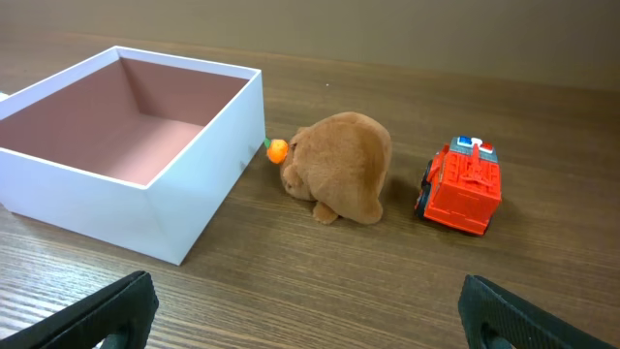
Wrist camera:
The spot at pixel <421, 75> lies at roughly 21.9 in from the camera.
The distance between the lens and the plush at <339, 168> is 10.4 in.
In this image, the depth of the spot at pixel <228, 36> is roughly 23.9 in.
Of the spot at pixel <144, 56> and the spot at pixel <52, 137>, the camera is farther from the spot at pixel <144, 56>.
